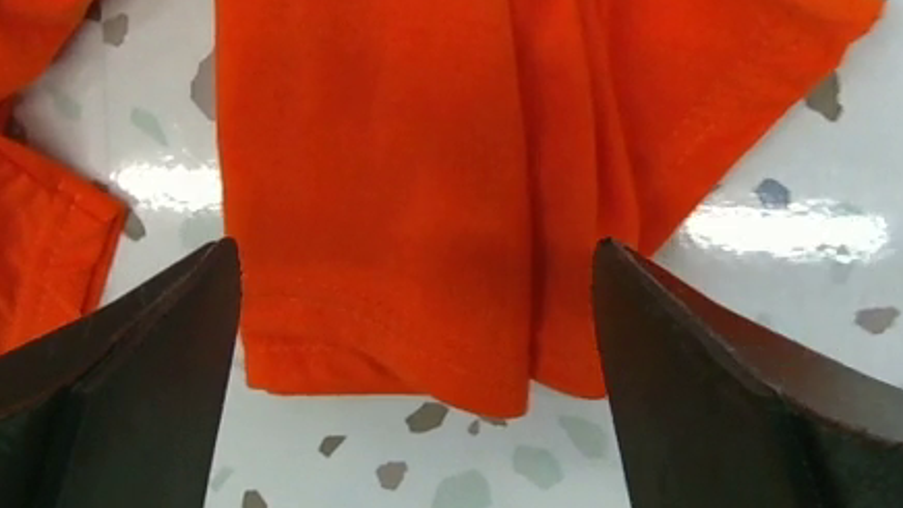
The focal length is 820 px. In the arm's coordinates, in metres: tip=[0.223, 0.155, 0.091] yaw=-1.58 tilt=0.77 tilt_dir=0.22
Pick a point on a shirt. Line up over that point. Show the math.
Shirt: at (388, 67)
Spot straight below the gripper: (461, 211)
Gap right in the image: about -0.016 m
Gap up in the image: about 0.035 m
Image right, in the arm's axes = (cos(yaw), sin(yaw)) = (cos(-1.58), sin(-1.58)) = (-0.009, -1.000)
Image up, in the arm's axes = (-sin(yaw), cos(yaw)) = (1.000, -0.009)
Move = gap right * image right + gap up * image up = -0.016 * (-0.009, -1.000) + 0.035 * (1.000, -0.009) = (0.035, 0.016) m
Goal = tip + move = (0.223, 0.155) + (0.035, 0.016) = (0.258, 0.171) m
Distance to move = sqrt(0.035^2 + 0.016^2) = 0.038 m
Lined up to begin with (within 0.02 m)? 0.038 >= 0.02, so no
